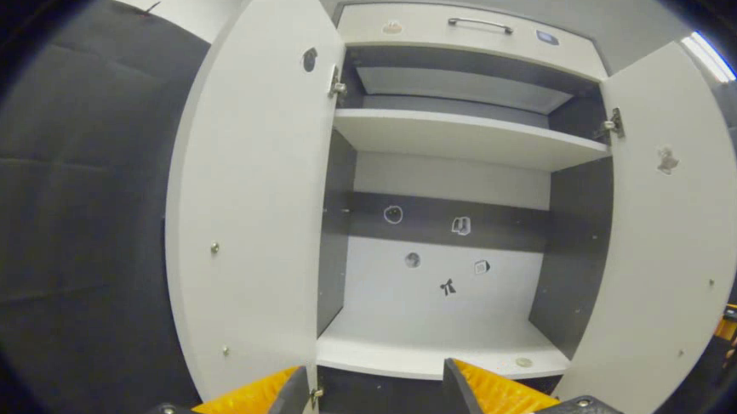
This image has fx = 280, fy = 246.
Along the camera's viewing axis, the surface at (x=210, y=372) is 6 in out.
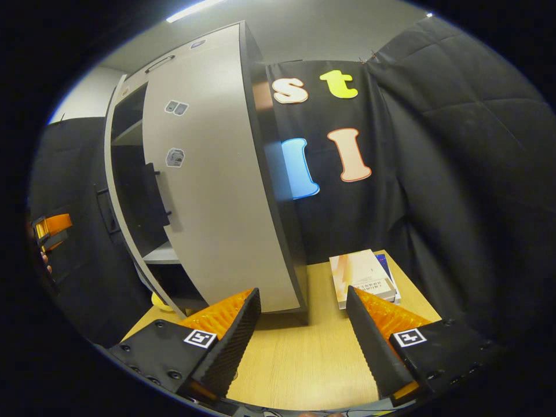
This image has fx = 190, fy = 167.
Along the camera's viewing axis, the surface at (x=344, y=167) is 33 in out.
